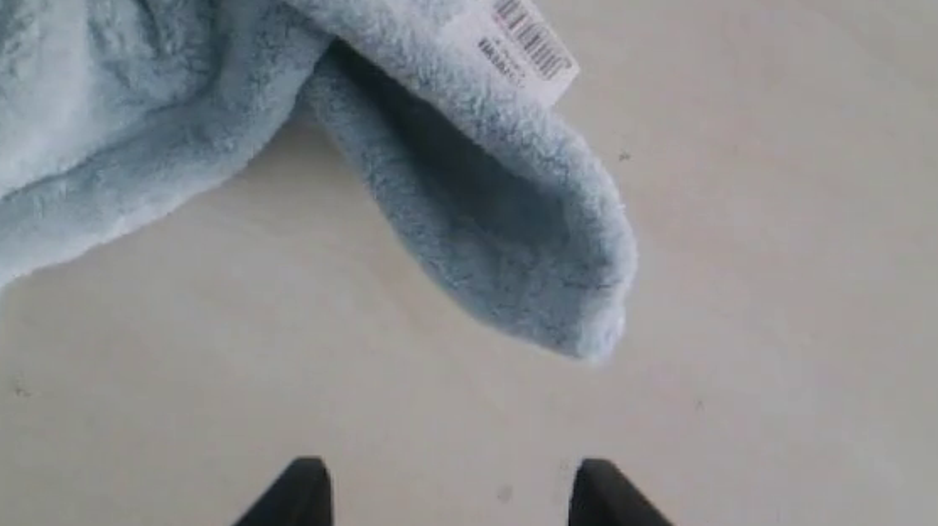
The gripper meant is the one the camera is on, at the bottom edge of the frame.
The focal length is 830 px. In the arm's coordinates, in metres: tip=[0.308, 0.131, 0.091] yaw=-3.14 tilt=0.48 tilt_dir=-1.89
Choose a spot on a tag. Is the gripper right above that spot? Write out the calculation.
Tag: pixel (506, 31)
Going straight down, the gripper lands at: (393, 461)
Gap right in the picture: about 0.021 m
Gap up in the picture: about 0.102 m
Picture right, in the arm's axes = (cos(yaw), sin(yaw)) = (cos(-3.14), sin(-3.14)) = (-1.000, -0.002)
Picture up, in the arm's axes = (-sin(yaw), cos(yaw)) = (0.002, -1.000)
Move = gap right * picture right + gap up * picture up = 0.021 * (-1.000, -0.002) + 0.102 * (0.002, -1.000) = (-0.021, -0.102) m
Goal = tip + move = (0.308, 0.131) + (-0.021, -0.102) = (0.287, 0.029) m
Length of the move = sqrt((-0.021)^2 + (-0.102)^2) = 0.104 m
Lined up (within 0.02 m)? 0.104 >= 0.02, so no
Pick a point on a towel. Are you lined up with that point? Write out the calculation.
Towel: pixel (113, 68)
Going straight down, the gripper lands at: (393, 461)
Gap right in the picture: about -0.068 m
Gap up in the picture: about 0.089 m
Picture right, in the arm's axes = (cos(yaw), sin(yaw)) = (cos(-3.14), sin(-3.14)) = (-1.000, -0.002)
Picture up, in the arm's axes = (-sin(yaw), cos(yaw)) = (0.002, -1.000)
Move = gap right * picture right + gap up * picture up = -0.068 * (-1.000, -0.002) + 0.089 * (0.002, -1.000) = (0.068, -0.089) m
Goal = tip + move = (0.308, 0.131) + (0.068, -0.089) = (0.376, 0.042) m
Length of the move = sqrt(0.068^2 + (-0.089)^2) = 0.112 m
Lined up (within 0.02 m)? 0.112 >= 0.02, so no
